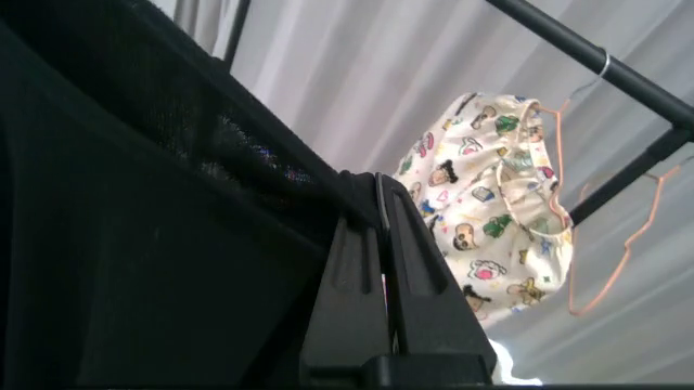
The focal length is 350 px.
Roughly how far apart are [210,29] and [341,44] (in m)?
0.695

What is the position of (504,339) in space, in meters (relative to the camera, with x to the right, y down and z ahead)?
(0.699, 0.634, 1.516)

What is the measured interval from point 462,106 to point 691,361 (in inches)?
53.30

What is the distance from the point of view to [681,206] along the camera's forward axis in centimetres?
104.6

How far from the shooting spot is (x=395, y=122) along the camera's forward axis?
1398 mm

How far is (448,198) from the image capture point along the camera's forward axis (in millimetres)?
608

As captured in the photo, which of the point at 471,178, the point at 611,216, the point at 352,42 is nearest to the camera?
the point at 471,178

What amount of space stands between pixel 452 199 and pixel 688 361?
1.317 metres

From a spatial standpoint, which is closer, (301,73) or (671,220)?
(671,220)

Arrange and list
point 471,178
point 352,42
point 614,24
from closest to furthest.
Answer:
point 471,178, point 614,24, point 352,42

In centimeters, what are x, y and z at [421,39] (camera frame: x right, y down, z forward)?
(27.0, -54.4, 122.8)

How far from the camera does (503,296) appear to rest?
0.469 m

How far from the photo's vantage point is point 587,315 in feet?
4.272

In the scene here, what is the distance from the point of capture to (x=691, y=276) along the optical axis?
3.623ft

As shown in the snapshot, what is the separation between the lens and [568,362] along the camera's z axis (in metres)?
1.411

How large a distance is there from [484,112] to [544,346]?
1.281 metres

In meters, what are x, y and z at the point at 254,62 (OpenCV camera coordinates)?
(-0.418, -0.613, 1.623)

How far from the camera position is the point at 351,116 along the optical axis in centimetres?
148.7

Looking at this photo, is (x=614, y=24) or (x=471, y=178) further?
(x=614, y=24)

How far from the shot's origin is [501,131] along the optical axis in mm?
550

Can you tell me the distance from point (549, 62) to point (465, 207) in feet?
2.639

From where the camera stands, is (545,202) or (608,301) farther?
(608,301)

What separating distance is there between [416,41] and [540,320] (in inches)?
46.89
